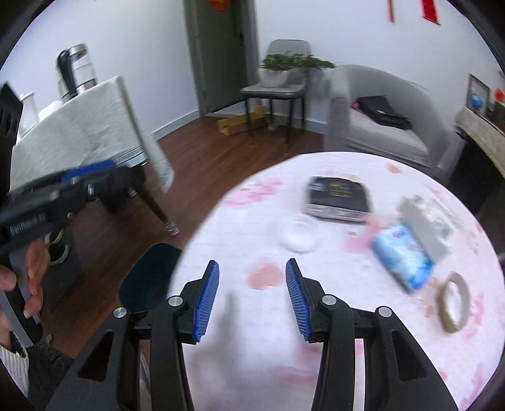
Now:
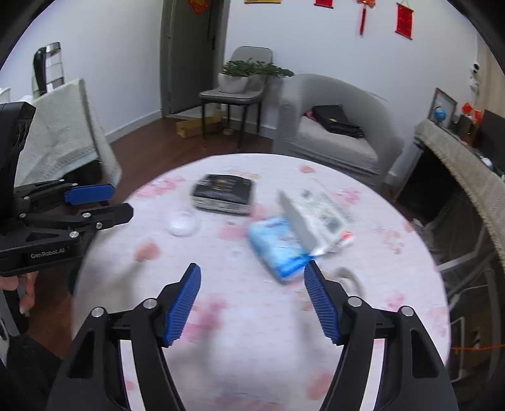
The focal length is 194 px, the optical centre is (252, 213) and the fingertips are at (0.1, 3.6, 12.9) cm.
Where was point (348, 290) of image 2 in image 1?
[452, 293]
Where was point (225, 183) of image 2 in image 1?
[339, 188]
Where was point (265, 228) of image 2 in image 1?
[394, 238]
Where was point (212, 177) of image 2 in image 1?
[320, 180]
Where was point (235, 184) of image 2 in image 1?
[350, 188]
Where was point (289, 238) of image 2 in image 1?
[414, 246]
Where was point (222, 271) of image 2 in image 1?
[358, 288]
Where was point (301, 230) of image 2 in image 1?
[426, 238]
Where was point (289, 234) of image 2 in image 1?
[413, 243]
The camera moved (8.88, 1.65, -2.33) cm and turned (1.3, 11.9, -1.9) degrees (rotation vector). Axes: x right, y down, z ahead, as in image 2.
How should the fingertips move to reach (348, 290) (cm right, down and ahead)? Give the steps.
In image 1: (452, 293)
Lens distortion: too large to triangulate
Depth by eye ≈ 17.0 cm
Right of the camera ≈ 9.9 cm
Down from the camera ≈ 8.0 cm
From the fingertips = (right, down, depth) - fingertips = (9.9, 8.0, 17.0) - (0.1, 3.6, 12.9) = (9.8, 4.4, 4.1) cm
Between the fingers? no
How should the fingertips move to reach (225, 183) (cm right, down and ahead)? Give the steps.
In image 1: (339, 188)
Lens distortion: too large to triangulate
Depth by eye ≈ 23.6 cm
Right of the camera = (x - centre x) * depth / focal length = (225 - 252) * 23.6 / 194 = -3.3 cm
Down from the camera = (y - centre y) * depth / focal length = (183 - 213) * 23.6 / 194 = -3.6 cm
From the fingertips = (right, down, depth) - fingertips = (-3.3, -3.6, 23.6) - (0.1, 3.6, 12.9) = (-3.4, -7.2, 10.7) cm
Between the fingers? no
